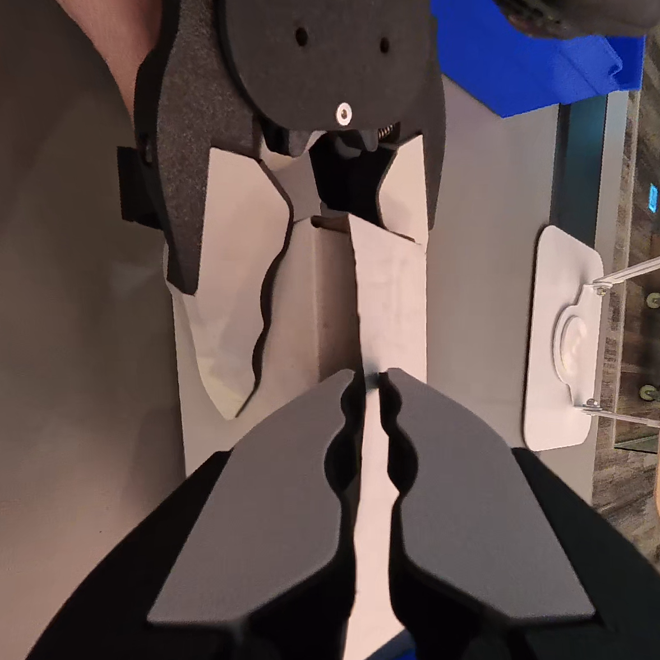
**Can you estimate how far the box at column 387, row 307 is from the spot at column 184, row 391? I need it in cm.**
Approximately 10.8 cm.

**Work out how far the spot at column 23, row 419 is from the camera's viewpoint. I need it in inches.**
About 7.3 in.

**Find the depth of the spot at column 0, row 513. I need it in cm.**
17.9 cm from the camera.

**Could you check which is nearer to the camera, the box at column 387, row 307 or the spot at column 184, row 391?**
The box at column 387, row 307 is in front.

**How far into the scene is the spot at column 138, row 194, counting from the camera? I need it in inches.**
The depth is 6.0 in.

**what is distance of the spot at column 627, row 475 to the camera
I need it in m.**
It's roughly 2.583 m from the lens.

